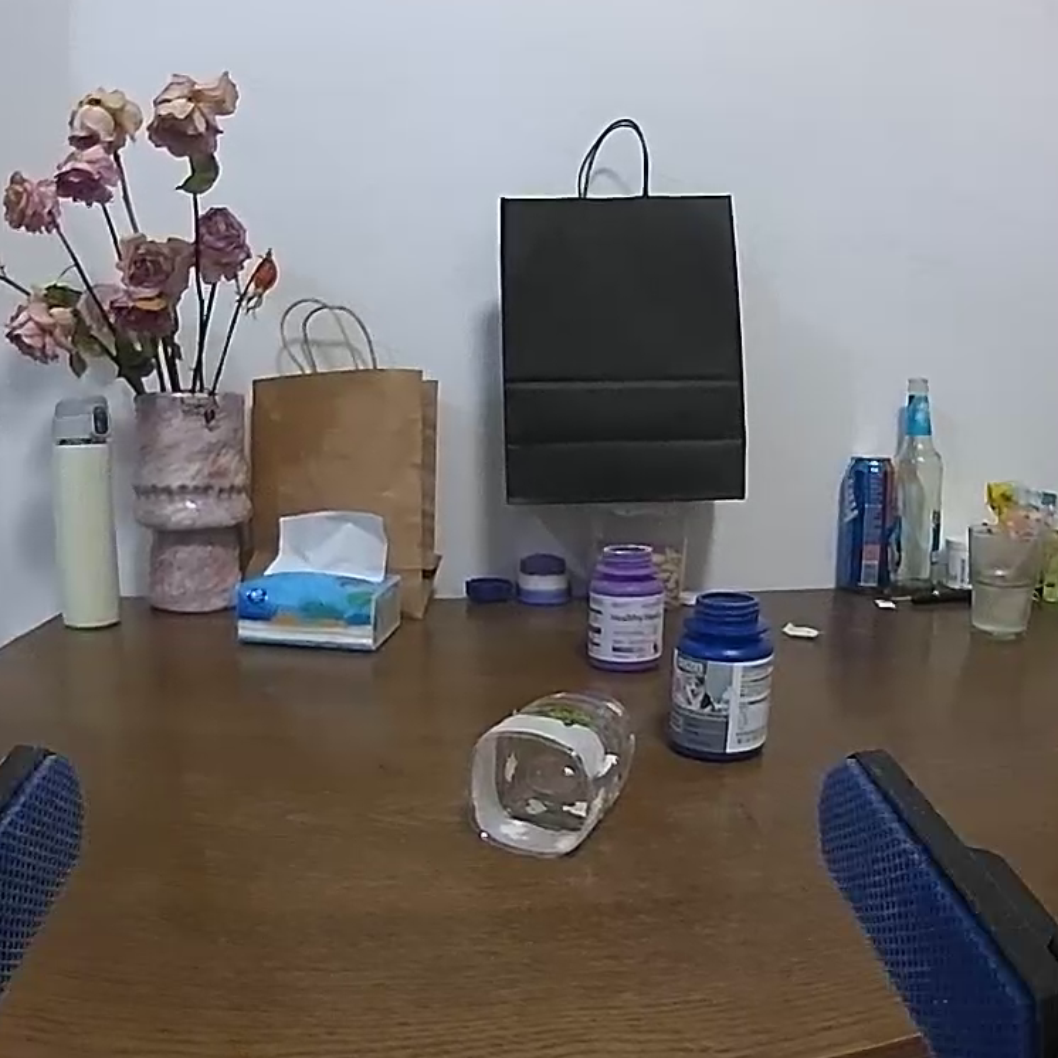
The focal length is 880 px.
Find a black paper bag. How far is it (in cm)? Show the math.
Position in the image: (621, 351)
Edge pixels: (618, 195), (626, 505)
Apparent size = sqrt((626 - 618)^2 + (505 - 195)^2) = 310 px
Physical size ≈ 33.3 cm
Distance = focal length * physical size / apparent size = 880 * 33.3 / 310 = 94.5 cm
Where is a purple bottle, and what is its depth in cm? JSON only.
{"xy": [626, 609], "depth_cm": 71.5}
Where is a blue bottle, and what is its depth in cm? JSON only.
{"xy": [718, 680], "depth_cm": 51.0}
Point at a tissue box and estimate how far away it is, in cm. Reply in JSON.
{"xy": [321, 599], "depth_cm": 78.8}
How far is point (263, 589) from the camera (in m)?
0.80
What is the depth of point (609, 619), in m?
0.72
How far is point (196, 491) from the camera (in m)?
0.91
